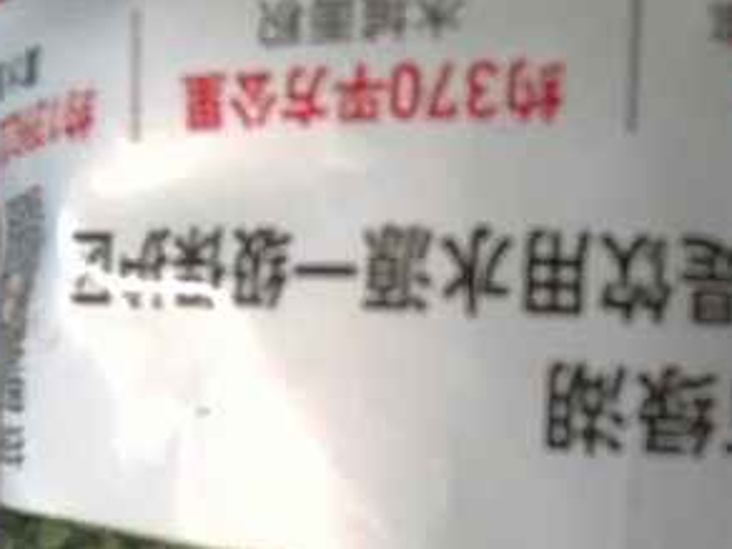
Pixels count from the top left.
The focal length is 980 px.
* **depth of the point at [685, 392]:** 1.8 in
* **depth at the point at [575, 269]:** 1.8 in
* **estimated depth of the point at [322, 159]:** 1.9 in
